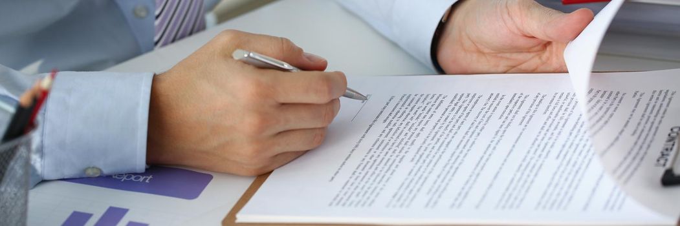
<question>What is the true 3D distance from pixel 101,15 to the silver pen at 280,66, in cm?</question>
<answer>Straight line: 39.1 cm.</answer>
<question>Please estimate how far pixel 634,190 lies from pixel 635,182. I need it in cm.</question>
<answer>~1.2 cm</answer>
<question>How far away from the viewer does the silver pen at 280,66 sit, in cm?</question>
<answer>84.5 cm from the camera.</answer>
<question>Is pixel 635,182 more in the foreground than pixel 101,15? Yes or no?</question>
<answer>yes</answer>
<question>Which is nearest the camera out of pixel 634,190 and pixel 157,8?</question>
<answer>Pixel 634,190 sits closer.</answer>
